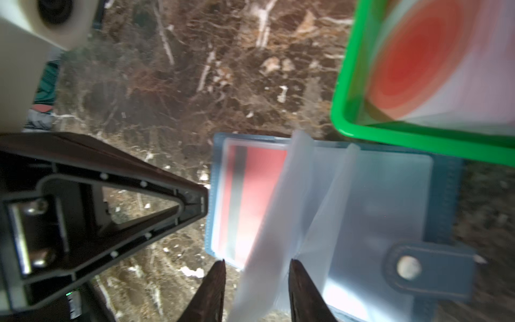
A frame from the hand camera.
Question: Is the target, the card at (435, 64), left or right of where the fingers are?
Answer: Right.

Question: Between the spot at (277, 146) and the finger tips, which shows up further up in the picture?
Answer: The spot at (277, 146).

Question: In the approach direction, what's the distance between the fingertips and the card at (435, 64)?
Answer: About 0.8in.

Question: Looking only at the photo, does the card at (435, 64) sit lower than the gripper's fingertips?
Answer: No.

